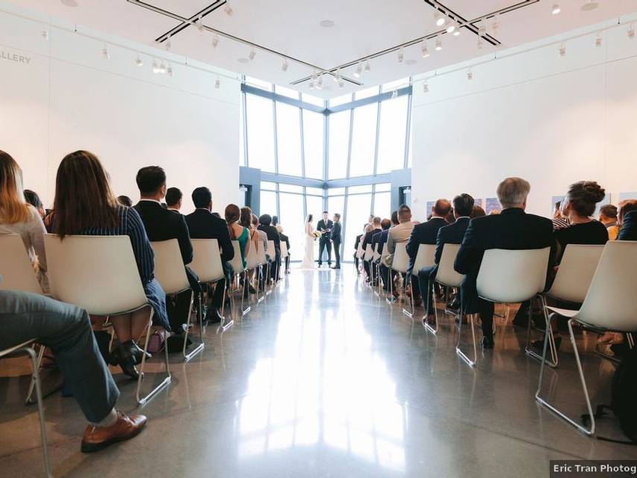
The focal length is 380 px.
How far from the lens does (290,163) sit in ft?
43.6

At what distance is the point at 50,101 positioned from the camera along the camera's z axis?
25.1ft

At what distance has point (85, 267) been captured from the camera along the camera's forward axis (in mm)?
1873

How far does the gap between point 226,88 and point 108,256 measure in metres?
9.69

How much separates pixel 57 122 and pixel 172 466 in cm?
845

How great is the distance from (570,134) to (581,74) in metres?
1.21

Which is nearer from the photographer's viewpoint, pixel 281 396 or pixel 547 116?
pixel 281 396

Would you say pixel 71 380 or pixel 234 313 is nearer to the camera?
pixel 71 380

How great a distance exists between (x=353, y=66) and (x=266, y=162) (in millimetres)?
5592

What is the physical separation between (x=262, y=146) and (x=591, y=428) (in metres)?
11.8

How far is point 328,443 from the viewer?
5.44 feet

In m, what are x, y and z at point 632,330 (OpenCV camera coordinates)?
(1.54, 0.45, 1.86)

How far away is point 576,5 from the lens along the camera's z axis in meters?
5.29

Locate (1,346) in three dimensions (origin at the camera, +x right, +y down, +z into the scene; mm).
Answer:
(-1034, 350, 1258)

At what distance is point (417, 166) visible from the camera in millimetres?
10655

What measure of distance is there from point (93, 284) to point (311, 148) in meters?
12.5

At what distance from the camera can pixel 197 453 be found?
1.57 m

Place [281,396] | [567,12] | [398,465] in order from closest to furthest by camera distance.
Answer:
[398,465], [281,396], [567,12]

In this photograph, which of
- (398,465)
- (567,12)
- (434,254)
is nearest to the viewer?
(398,465)

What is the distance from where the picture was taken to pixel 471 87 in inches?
376

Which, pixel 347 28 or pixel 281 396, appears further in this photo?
pixel 347 28

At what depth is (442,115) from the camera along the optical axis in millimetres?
10151

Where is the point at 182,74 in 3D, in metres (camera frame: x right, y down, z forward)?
(-3.41, -4.14, 9.64)
